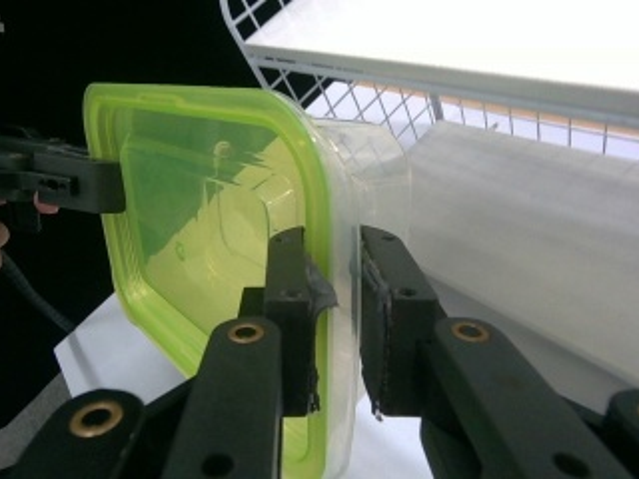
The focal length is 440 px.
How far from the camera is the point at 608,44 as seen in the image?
0.14 meters

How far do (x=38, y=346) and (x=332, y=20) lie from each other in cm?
126.0

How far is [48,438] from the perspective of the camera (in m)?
0.05

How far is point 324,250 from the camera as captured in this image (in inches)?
3.66

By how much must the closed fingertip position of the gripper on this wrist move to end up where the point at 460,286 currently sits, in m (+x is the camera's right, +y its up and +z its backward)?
(0.100, -0.028, -0.212)

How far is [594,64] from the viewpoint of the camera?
0.14 metres

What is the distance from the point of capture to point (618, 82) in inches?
5.28

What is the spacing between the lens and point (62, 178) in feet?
0.57

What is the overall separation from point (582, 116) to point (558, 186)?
0.733 feet

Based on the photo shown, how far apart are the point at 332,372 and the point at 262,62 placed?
0.23 meters

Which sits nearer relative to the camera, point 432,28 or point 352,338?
point 352,338

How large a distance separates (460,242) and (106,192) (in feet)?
0.85

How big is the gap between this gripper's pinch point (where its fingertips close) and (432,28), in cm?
14.2

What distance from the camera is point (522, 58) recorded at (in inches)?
6.24

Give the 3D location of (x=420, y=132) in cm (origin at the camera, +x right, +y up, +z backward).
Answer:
(10.3, 11.0, -45.3)

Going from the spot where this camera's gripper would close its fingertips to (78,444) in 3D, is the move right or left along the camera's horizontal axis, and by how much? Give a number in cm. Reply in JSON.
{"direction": "left", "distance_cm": 3.0}

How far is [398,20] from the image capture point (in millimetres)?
214

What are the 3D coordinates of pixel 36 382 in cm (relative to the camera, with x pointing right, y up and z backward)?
(-81.8, -41.4, -120.4)

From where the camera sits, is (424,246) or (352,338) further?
(424,246)

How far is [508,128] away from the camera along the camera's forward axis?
1.351 feet

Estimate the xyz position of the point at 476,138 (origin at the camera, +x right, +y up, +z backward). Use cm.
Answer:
(14.6, 9.4, -41.4)

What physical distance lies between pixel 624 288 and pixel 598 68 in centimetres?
19.2

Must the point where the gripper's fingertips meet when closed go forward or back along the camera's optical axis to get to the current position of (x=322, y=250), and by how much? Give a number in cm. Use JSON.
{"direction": "back", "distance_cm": 1.9}

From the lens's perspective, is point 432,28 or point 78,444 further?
point 432,28

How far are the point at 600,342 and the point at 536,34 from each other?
192mm

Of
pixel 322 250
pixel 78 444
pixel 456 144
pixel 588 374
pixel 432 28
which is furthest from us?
pixel 456 144

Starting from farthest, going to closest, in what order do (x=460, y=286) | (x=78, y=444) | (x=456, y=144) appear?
1. (x=456, y=144)
2. (x=460, y=286)
3. (x=78, y=444)
